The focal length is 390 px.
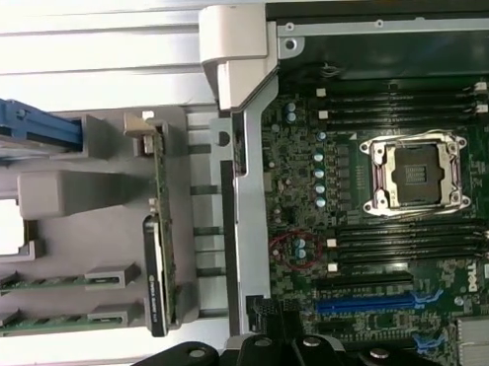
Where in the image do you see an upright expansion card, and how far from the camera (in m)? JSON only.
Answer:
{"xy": [162, 213], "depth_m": 0.303}

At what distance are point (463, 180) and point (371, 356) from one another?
315 mm

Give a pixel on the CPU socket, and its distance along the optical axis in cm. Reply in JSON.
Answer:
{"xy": [416, 174], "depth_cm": 35.6}

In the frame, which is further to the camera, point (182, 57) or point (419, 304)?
point (182, 57)

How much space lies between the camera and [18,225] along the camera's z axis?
0.361 metres

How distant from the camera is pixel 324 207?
35.9 cm

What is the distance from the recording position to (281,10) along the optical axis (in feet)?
0.682

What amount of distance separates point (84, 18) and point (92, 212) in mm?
191

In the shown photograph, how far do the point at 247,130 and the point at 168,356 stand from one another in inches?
5.81

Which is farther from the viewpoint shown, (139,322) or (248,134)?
(139,322)

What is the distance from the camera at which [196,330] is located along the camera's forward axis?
381 mm

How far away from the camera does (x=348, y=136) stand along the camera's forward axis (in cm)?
35.8

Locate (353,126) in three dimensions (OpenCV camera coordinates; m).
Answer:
(0.101, -0.053, 0.357)

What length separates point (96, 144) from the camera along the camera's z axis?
1.155 ft

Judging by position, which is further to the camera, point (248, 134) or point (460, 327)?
point (460, 327)

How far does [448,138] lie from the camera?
35.5 cm

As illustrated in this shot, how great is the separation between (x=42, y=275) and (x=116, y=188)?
0.372ft

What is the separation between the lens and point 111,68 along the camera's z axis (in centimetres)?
38.1

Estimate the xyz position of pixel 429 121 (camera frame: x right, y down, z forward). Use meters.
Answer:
(0.173, -0.057, 0.355)
